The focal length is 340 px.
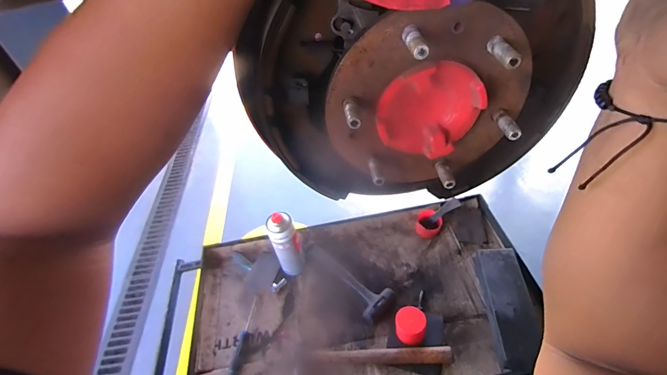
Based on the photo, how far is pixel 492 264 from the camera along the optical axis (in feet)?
2.633

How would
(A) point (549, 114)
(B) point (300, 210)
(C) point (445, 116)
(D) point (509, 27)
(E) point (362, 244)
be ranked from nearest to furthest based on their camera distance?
(D) point (509, 27) < (C) point (445, 116) < (A) point (549, 114) < (E) point (362, 244) < (B) point (300, 210)

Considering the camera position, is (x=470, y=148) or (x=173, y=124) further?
(x=470, y=148)

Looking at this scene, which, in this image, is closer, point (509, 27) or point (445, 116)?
point (509, 27)

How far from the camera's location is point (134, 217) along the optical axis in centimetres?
222.7

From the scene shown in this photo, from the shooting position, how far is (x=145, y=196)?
7.800 ft

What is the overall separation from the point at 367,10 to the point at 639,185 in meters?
0.223

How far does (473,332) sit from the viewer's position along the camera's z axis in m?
0.756

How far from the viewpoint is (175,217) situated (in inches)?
90.04

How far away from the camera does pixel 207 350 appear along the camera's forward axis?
2.634 ft

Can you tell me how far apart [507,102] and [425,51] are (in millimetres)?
118

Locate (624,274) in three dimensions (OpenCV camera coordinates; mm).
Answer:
(194, 58, 228)

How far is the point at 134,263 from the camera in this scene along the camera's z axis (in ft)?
6.619

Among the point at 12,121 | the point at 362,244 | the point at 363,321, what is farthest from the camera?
the point at 362,244

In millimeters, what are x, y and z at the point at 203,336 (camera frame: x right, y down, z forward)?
(-312, 358, 823)

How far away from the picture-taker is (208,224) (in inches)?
91.90

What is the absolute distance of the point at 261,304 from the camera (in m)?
0.869

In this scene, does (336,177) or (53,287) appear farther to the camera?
(336,177)

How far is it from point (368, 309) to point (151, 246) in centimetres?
188.9

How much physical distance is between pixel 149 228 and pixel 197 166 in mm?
624

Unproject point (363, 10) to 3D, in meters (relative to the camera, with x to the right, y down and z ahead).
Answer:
(0.024, -0.143, 0.277)

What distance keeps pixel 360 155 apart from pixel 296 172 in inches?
2.98

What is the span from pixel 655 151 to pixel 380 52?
0.181m
